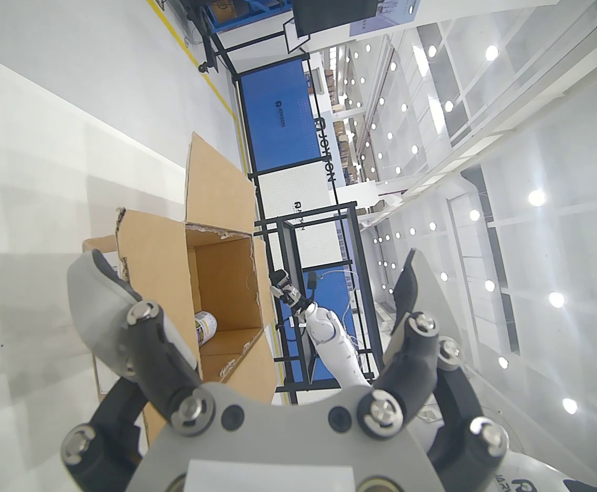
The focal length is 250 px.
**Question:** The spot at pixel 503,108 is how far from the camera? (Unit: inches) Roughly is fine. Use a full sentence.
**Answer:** In this image, the depth of the spot at pixel 503,108 is roughly 135 inches.

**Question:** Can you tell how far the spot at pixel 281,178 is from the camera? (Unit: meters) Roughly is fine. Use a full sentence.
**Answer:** The spot at pixel 281,178 is at a depth of 3.42 meters.

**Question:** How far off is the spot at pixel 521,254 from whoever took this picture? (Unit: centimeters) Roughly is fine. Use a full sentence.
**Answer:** The range from the camera to the spot at pixel 521,254 is 390 centimeters.

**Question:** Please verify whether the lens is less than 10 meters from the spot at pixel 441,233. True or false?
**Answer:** True.

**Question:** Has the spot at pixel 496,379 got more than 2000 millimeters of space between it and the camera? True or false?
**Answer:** True.

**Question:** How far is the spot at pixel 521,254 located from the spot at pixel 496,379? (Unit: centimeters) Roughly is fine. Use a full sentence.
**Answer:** The real-world distance between the spot at pixel 521,254 and the spot at pixel 496,379 is approximately 236 centimeters.

